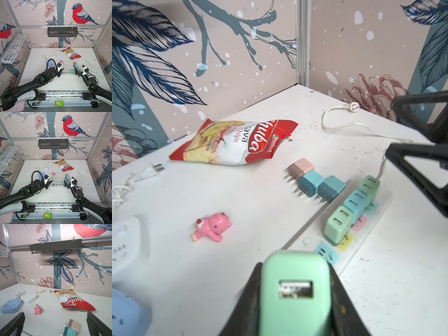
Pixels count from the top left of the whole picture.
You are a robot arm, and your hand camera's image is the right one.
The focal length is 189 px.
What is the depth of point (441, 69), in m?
0.496
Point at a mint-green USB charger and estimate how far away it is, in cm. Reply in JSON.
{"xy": [294, 286], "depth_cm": 7.0}
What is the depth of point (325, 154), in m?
0.495
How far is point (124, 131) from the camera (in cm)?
47.7
